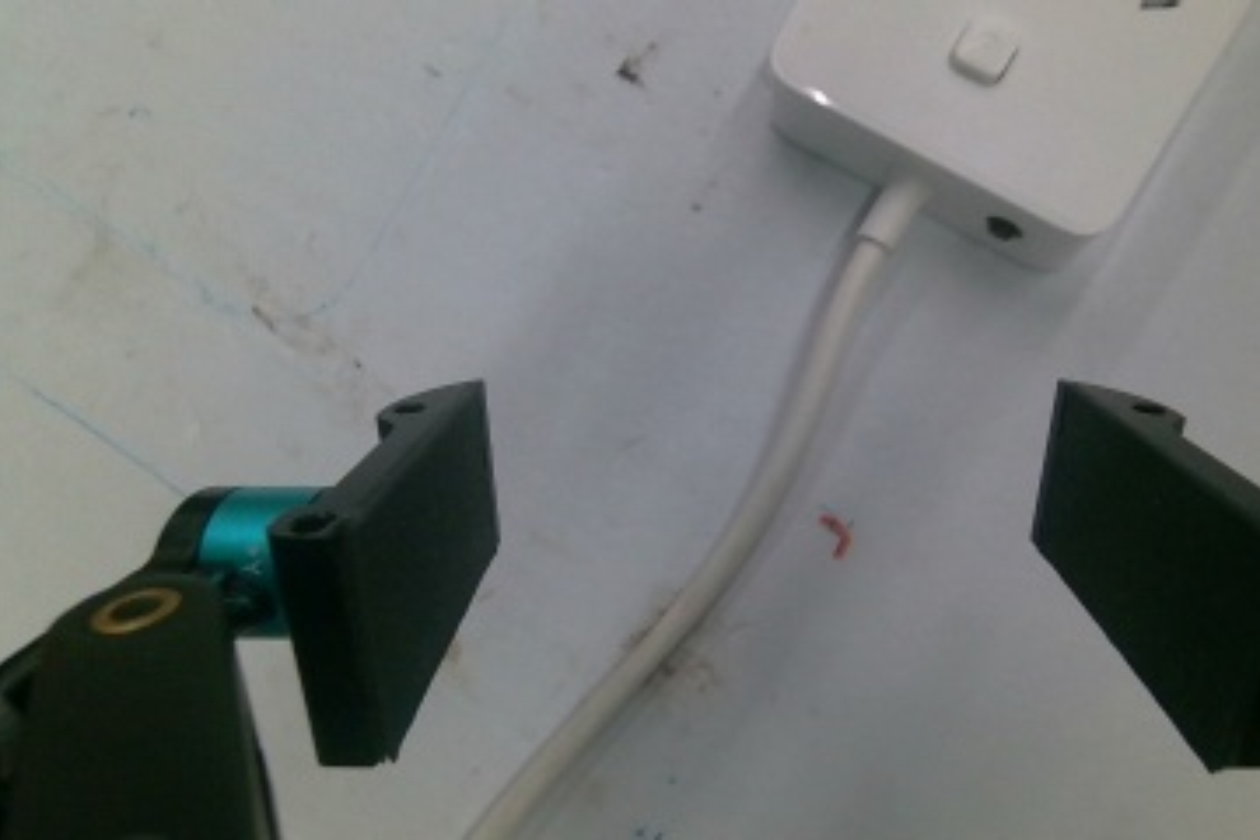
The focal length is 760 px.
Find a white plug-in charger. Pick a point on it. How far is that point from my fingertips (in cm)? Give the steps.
Where the fingertips would meet: pixel (765, 470), depth ≈ 11.4 cm
White plug-in charger: pixel (1013, 96), depth ≈ 16.5 cm
Ahead = object depth − fingertip depth = 16.5 − 11.4 = 5.1 cm
Right of the fingertips ≈ 5.9 cm
Down from the fingertips ≈ -7.8 cm
Total distance = √(ahead² + right² + down²) = √(5.1² + 5.9² + (-7.8)²) = 11.0 cm
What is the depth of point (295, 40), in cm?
22.4
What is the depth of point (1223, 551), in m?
0.076
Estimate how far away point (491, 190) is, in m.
0.212
